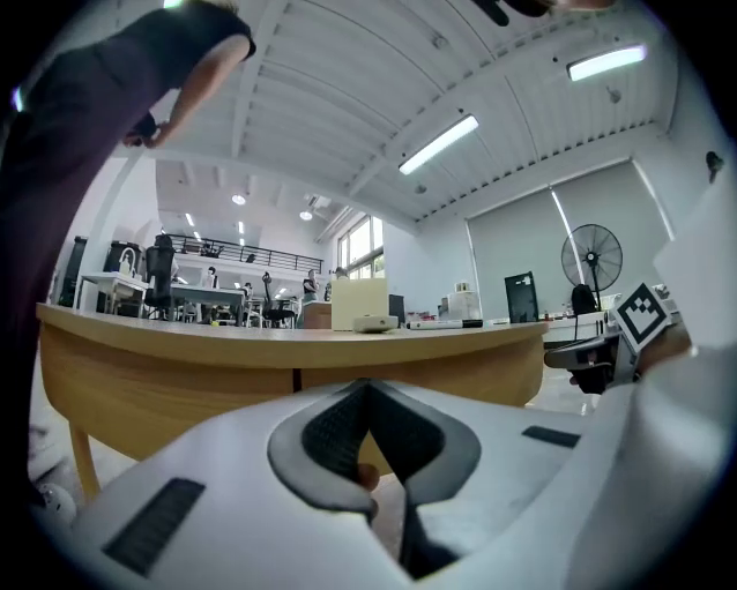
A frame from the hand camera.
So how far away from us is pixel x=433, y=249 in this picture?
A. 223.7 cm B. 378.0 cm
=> B
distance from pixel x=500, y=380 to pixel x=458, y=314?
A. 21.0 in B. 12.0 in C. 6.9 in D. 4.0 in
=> C
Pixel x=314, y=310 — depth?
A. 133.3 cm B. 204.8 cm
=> B
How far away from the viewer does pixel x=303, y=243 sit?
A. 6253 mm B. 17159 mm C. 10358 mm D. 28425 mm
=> A
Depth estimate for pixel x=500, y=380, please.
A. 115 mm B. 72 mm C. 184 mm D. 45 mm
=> C
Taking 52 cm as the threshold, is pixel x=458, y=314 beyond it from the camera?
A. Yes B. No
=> B
